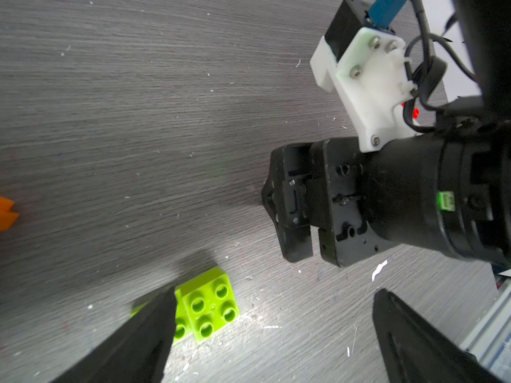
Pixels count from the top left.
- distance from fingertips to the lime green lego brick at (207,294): 6.6 cm
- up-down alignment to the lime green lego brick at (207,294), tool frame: 3.8 cm down
